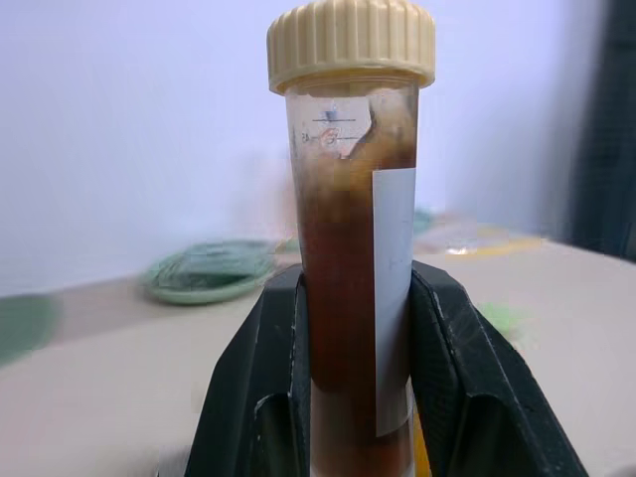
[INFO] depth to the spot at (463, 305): 0.07 metres
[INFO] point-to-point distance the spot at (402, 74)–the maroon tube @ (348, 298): 0.04 metres
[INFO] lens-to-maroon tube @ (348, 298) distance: 0.08 metres
